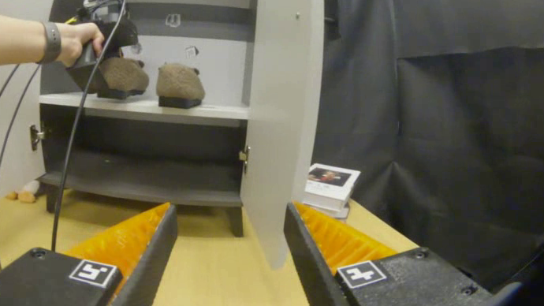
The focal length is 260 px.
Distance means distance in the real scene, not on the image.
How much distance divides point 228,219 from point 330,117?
720 mm

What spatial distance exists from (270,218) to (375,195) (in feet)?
3.599

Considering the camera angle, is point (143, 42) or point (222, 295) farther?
point (143, 42)

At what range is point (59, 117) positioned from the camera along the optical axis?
0.448 m

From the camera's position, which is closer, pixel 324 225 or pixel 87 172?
pixel 324 225

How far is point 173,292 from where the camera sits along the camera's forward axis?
33.3 centimetres

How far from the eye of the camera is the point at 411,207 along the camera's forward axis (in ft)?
3.612

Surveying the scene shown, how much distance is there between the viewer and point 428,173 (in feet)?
3.312

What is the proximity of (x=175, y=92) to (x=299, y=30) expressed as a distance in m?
0.245

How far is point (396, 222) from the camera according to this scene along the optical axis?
46.44 inches

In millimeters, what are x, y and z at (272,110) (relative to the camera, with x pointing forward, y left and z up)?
(324, -1, 63)

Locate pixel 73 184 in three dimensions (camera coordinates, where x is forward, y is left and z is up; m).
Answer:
(0.394, 0.390, -0.094)

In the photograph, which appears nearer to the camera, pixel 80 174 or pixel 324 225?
pixel 324 225

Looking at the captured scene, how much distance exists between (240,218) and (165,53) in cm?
54.2

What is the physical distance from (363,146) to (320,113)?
0.954 ft

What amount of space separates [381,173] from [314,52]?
114.6 centimetres

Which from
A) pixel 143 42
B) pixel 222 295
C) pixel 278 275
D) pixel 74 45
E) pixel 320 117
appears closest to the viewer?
pixel 74 45

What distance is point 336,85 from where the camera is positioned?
106.1 centimetres

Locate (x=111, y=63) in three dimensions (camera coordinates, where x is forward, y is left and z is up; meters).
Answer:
(0.331, 0.265, 0.161)

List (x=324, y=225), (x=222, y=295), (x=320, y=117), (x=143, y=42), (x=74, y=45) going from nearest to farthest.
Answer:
1. (x=324, y=225)
2. (x=74, y=45)
3. (x=222, y=295)
4. (x=143, y=42)
5. (x=320, y=117)

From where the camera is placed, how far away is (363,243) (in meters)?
0.107

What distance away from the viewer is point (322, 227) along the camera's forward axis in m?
0.130

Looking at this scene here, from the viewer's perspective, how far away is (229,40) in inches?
25.58
